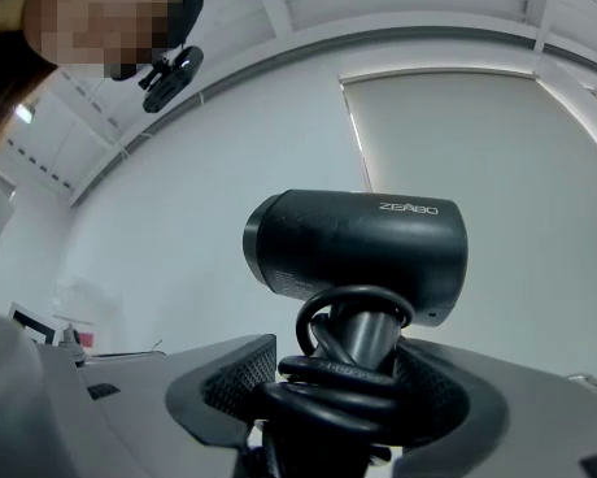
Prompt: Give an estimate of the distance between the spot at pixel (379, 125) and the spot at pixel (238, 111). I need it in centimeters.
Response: approx. 77.8 cm

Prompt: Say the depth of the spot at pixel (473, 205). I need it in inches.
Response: approx. 19.5 in

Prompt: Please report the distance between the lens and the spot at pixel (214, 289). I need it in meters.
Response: approx. 0.546 m

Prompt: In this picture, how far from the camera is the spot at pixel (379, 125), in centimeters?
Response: approx. 78.6 cm

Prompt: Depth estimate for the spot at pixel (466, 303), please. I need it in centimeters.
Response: approx. 40.9 cm

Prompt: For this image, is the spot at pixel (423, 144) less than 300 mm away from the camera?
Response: no

